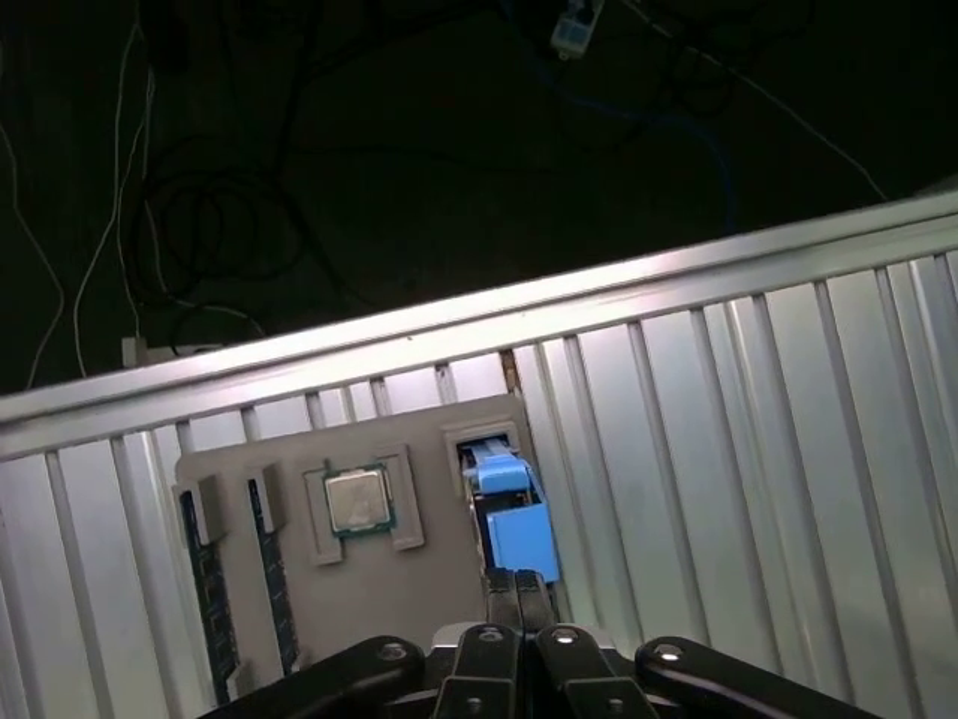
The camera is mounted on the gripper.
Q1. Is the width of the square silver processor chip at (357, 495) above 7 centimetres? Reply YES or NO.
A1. NO

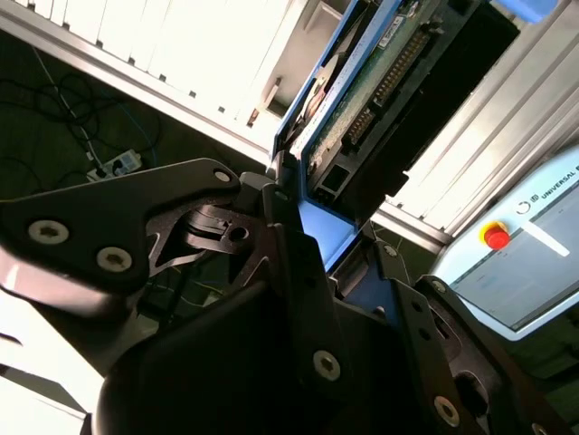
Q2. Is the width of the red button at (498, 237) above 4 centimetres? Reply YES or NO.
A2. NO

